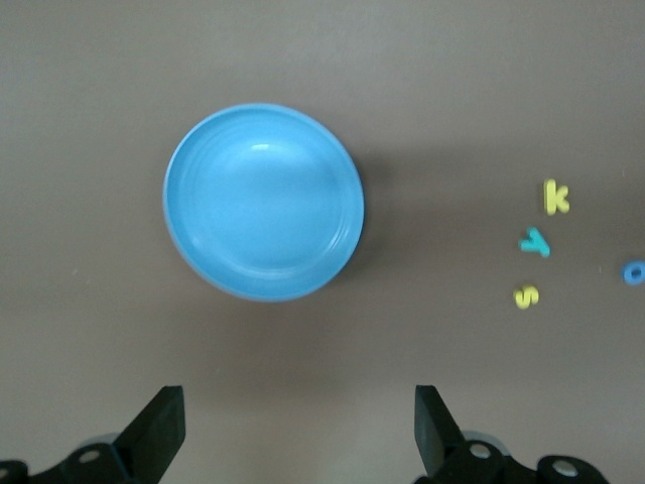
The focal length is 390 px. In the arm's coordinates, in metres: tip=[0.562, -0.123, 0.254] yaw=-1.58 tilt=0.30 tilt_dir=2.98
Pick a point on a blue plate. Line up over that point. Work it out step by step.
Blue plate: pixel (263, 192)
Where the gripper would land: (326, 212)
Error right in the image ≈ -0.063 m
Error up in the image ≈ 0.021 m
Image right, in the arm's axes = (cos(yaw), sin(yaw)) = (cos(-1.58), sin(-1.58)) = (-0.009, -1.000)
Image up, in the arm's axes = (-sin(yaw), cos(yaw)) = (1.000, -0.009)
Move = error right · image right + error up · image up = -0.063 · (-0.009, -1.000) + 0.021 · (1.000, -0.009) = (0.022, 0.063) m
Target = tip + move = (0.562, -0.123) + (0.022, 0.063) = (0.584, -0.060) m
Distance to move = √(0.022² + 0.063²) = 0.067 m
Lined up already (within 0.02 m)? 0.067 ≥ 0.02, so no
